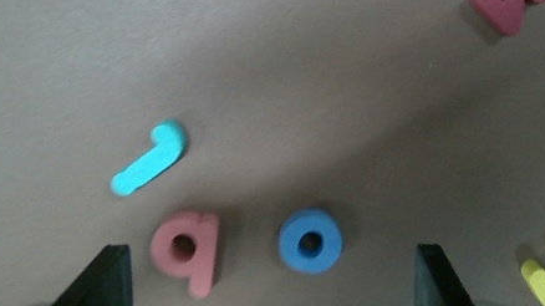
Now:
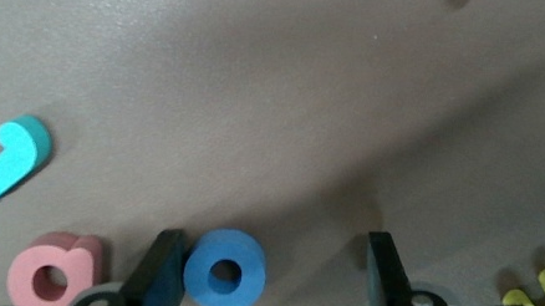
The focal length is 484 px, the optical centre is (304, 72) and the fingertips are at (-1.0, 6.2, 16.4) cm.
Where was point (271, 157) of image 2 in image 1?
[349, 154]
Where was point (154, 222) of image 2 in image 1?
[260, 202]
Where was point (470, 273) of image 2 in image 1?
[496, 247]
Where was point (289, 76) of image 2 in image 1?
[365, 94]
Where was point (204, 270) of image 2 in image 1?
[295, 241]
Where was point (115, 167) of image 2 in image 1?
[232, 160]
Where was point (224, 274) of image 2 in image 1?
[309, 243]
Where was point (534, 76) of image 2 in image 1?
out of view
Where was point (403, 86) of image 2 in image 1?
[451, 102]
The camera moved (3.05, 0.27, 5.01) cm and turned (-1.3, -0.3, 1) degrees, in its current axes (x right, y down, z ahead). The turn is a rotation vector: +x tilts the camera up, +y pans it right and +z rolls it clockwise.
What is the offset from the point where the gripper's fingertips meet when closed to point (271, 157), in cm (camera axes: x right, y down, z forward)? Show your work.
In image 1: (349, 154)
Lens distortion: small
With the camera's turn undone = (349, 154) rotated by (1.3, 0.3, -1) degrees = (353, 142)
Disparity in x = 353 - 271 = 82 px
Pixels from centre = 353 - 304 = 49 px
Depth = (focal length * move right - pixels from centre * move ahead) / disparity = (484 * 3.05 - 49 * 5.01) / 82 = (1476.2 - 245.49) / 82 = 1230.71 / 82 = 15.0 cm
Right of the camera = (x - centre x) * depth / focal length = (271 - 304) * 15.0 / 484 = -1.0 cm
Down from the camera = (y - centre y) * depth / focal length = (157 - 72) * 15.0 / 484 = 2.6 cm
Offset = (right, down, depth) - fingertips = (-1.0, 2.6, 15.0) - (-1.0, 6.2, 16.4) = (0.0, -3.6, -1.4) cm
Would the fingertips close on that exact spot? no
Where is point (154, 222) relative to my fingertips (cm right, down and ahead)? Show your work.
In image 1: (260, 202)
Lens distortion: small
With the camera's turn undone = (260, 202) rotated by (1.3, 0.3, -1) degrees = (265, 191)
Disparity in x = 265 - 154 = 111 px
Pixels from centre = 265 - 304 = -39 px
Depth = (focal length * move right - pixels from centre * move ahead) / disparity = (484 * 3.05 - (-39) * 5.01) / 111 = (1476.2 - (-195.39)) / 111 = 1671.59 / 111 = 15.1 cm
Right of the camera = (x - centre x) * depth / focal length = (154 - 304) * 15.1 / 484 = -4.7 cm
Down from the camera = (y - centre y) * depth / focal length = (222 - 72) * 15.1 / 484 = 4.7 cm
Offset = (right, down, depth) - fingertips = (-4.7, 4.7, 15.1) - (-1.0, 6.2, 16.4) = (-3.7, -1.5, -1.3) cm
Would the fingertips close on that exact spot? maybe
